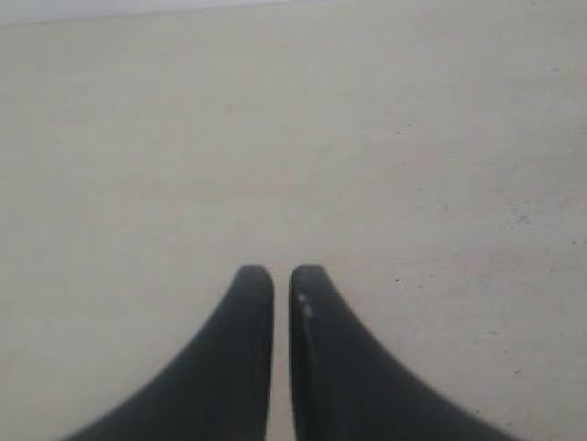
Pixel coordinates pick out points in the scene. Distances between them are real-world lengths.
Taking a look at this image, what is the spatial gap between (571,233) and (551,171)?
0.058 m

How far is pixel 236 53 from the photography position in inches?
22.78

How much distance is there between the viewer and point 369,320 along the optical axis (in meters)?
0.336

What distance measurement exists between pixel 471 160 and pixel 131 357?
243 millimetres

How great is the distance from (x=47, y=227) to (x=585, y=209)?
0.326 m

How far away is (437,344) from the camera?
322 mm

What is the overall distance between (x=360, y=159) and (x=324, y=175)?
0.096 ft

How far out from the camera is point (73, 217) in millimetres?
422

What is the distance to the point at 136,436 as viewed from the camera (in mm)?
70

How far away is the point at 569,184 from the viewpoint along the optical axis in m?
0.401

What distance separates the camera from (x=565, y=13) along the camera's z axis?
575 mm

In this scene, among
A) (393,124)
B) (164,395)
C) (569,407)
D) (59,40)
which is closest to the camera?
(164,395)

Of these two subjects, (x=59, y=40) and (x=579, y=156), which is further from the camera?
(x=59, y=40)

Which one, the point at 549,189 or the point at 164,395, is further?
the point at 549,189

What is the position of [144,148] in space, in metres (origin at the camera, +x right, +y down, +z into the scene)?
(-0.109, -0.053, 0.476)

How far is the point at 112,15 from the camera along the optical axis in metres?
0.669

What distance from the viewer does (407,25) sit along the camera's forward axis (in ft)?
1.935

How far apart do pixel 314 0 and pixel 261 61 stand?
0.134m

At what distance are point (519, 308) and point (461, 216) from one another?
72mm

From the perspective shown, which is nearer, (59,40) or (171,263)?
(171,263)

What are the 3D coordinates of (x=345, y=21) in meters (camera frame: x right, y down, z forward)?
(0.049, -0.188, 0.608)

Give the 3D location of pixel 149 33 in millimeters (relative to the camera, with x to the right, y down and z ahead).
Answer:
(-141, -182, 628)

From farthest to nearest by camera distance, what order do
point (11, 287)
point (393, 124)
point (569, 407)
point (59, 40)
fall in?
point (59, 40), point (393, 124), point (11, 287), point (569, 407)
